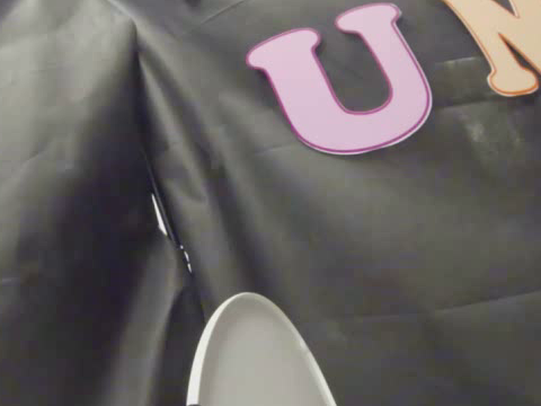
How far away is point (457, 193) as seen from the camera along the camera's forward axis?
0.493 m

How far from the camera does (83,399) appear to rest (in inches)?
12.16

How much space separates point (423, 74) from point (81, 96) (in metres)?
0.578

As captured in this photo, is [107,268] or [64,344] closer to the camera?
[64,344]

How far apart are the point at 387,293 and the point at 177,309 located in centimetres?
30.6

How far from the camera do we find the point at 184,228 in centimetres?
56.9

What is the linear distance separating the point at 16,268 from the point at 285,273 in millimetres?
377

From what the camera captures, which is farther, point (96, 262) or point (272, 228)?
point (272, 228)

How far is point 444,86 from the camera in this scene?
0.516m

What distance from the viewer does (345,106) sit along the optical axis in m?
0.563

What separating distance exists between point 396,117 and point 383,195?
145 millimetres

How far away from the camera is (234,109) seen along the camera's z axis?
62.7cm

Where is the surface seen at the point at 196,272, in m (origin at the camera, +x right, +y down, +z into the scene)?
(-0.113, 0.122, 0.543)

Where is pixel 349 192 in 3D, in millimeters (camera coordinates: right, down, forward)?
(120, -21, 541)

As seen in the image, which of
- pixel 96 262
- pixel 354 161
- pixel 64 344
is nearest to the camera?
pixel 64 344

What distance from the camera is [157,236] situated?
547 mm

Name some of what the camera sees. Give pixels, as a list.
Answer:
- white toilet lid (268,395)

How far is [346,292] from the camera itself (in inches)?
20.31
